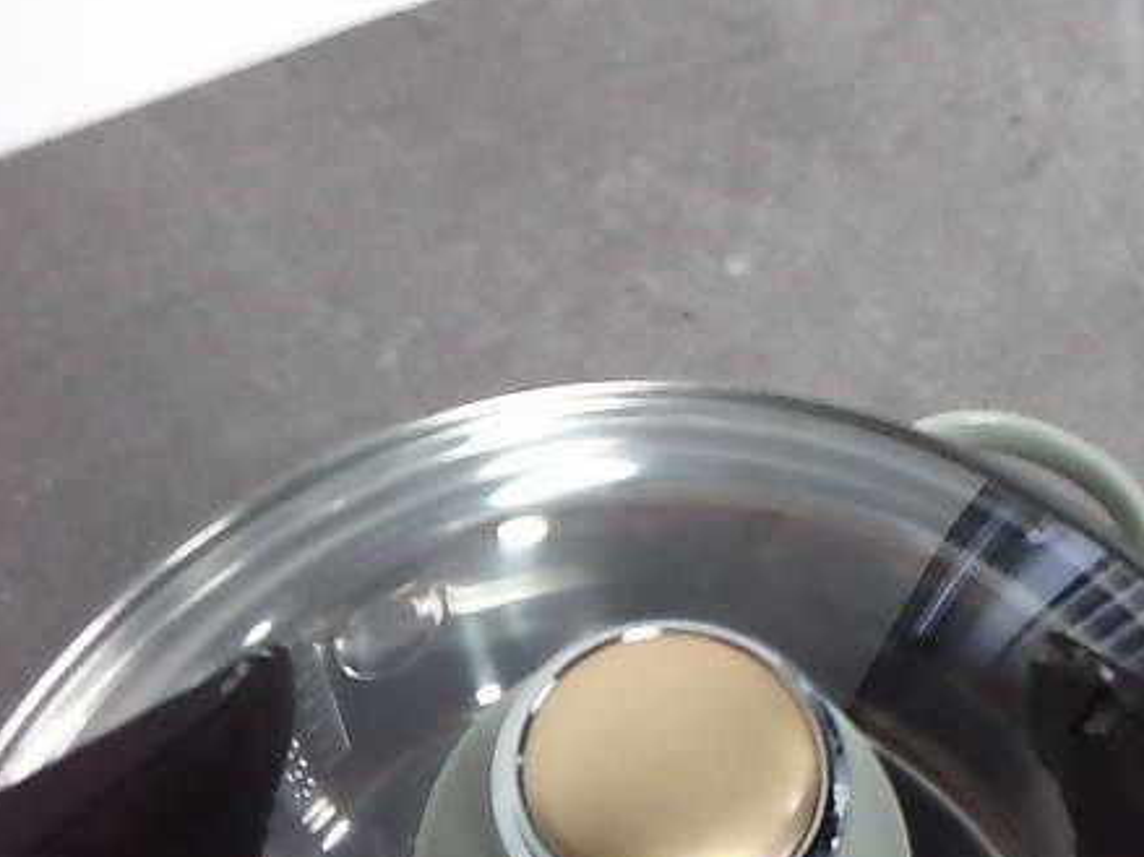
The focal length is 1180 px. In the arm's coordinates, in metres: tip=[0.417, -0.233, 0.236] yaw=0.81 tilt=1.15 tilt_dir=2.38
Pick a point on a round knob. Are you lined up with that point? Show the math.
Round knob: at (668, 785)
Going straight down, the gripper lands at: (666, 804)
Error right in the image: about 0.000 m
Error up in the image: about 0.003 m
Image right, in the arm's axes = (cos(yaw), sin(yaw)) = (cos(0.81), sin(0.81)) = (0.689, 0.724)
Image up, in the arm's axes = (-sin(yaw), cos(yaw)) = (-0.724, 0.689)
Move = error right * image right + error up * image up = 0.000 * (0.689, 0.724) + 0.003 * (-0.724, 0.689) = (-0.002, 0.002) m
Goal = tip + move = (0.417, -0.233) + (-0.002, 0.002) = (0.415, -0.231) m
Length of the move = sqrt((-0.002)^2 + 0.002^2) = 0.003 m
Lined up (within 0.02 m)? 0.003 < 0.02, so yes
